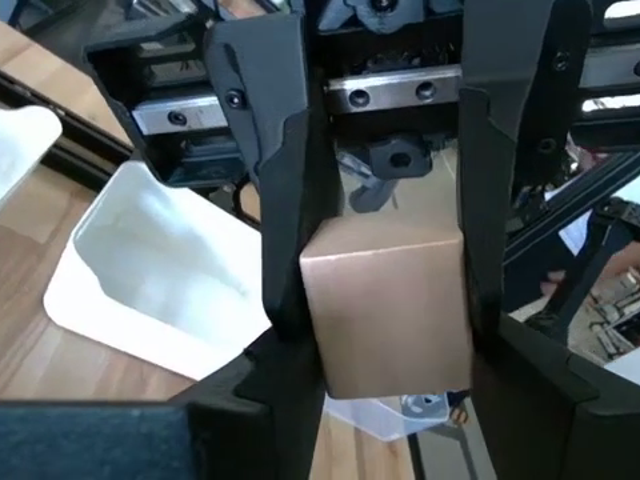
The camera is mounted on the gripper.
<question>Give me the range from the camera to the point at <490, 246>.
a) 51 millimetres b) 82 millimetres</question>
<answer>b</answer>
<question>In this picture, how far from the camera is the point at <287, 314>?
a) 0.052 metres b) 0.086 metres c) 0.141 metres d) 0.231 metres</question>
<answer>b</answer>
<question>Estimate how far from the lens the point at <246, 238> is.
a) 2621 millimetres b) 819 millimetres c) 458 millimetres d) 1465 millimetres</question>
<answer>c</answer>
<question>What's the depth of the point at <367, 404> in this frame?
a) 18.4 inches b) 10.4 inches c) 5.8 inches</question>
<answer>a</answer>
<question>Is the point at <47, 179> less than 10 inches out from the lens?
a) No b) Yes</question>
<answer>a</answer>
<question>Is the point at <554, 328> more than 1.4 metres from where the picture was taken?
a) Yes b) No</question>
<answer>b</answer>
